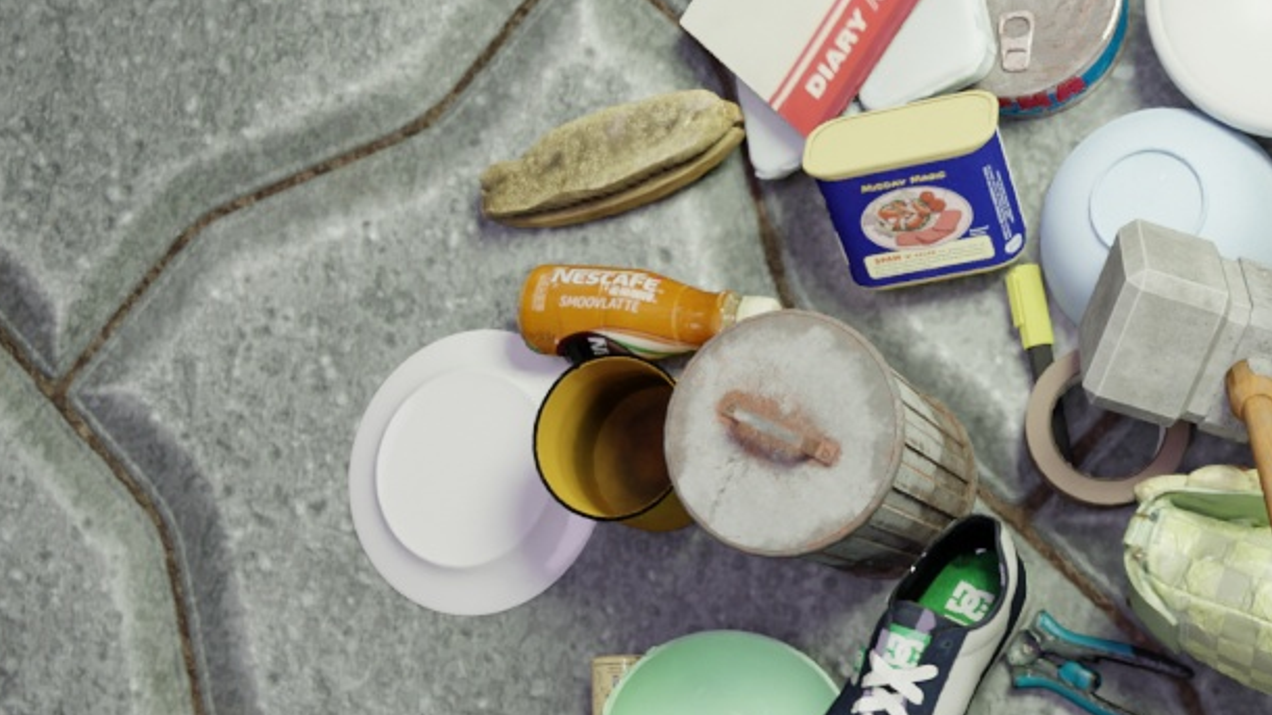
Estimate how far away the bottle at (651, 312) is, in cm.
120.2
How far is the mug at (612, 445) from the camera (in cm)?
117.4
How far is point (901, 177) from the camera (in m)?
1.11
